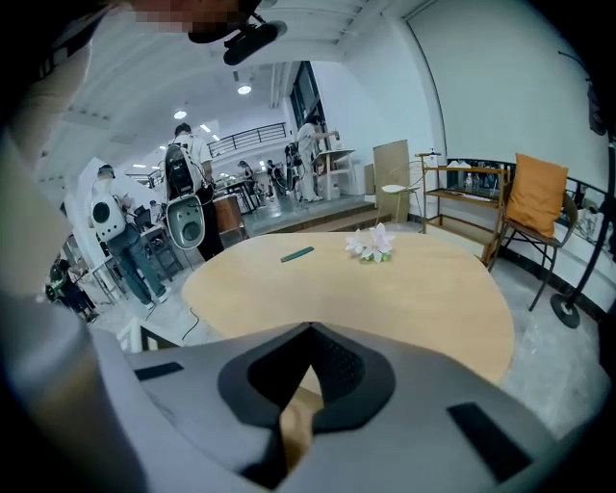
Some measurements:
Q: Depth estimate for the spot at pixel x=273, y=238, please. (in inches)
A: approximately 26.9 inches
Q: Depth estimate for the spot at pixel x=231, y=258, please. (in inches)
A: approximately 22.9 inches
Q: Depth estimate for the spot at pixel x=293, y=228, please. (in inches)
A: approximately 72.4 inches
Q: Depth estimate for the spot at pixel x=386, y=239, please. (in inches)
A: approximately 13.5 inches
Q: Depth estimate for the spot at pixel x=321, y=246, please. (in inches)
A: approximately 19.2 inches
Q: Depth estimate for the spot at pixel x=391, y=277, please. (in inches)
A: approximately 11.3 inches
Q: distance the spot at pixel x=271, y=298 and the spot at pixel x=321, y=246
(in inches)
A: approximately 9.7 inches
